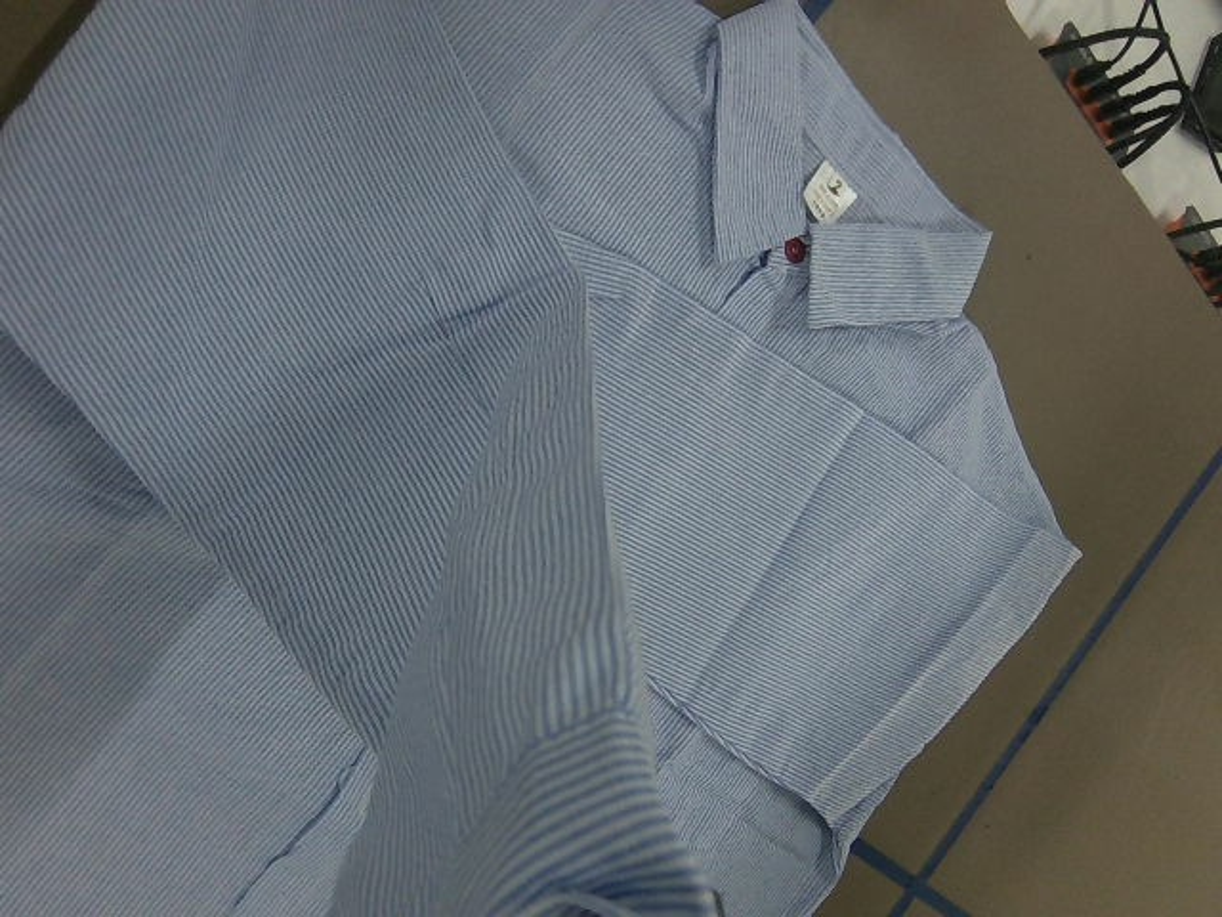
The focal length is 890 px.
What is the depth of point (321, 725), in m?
0.393
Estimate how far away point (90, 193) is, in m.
0.324
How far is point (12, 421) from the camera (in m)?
0.330
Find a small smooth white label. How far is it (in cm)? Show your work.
Location: (829, 195)
Edge pixels: (809, 211), (843, 177)
Size in pixels = √((843 − 809)² + (211 − 177)²) = 48 px
Actual size ≈ 2.5 cm
Depth = focal length × actual size ÷ size in pixels = 890 × 2.5 ÷ 48 = 46.4 cm
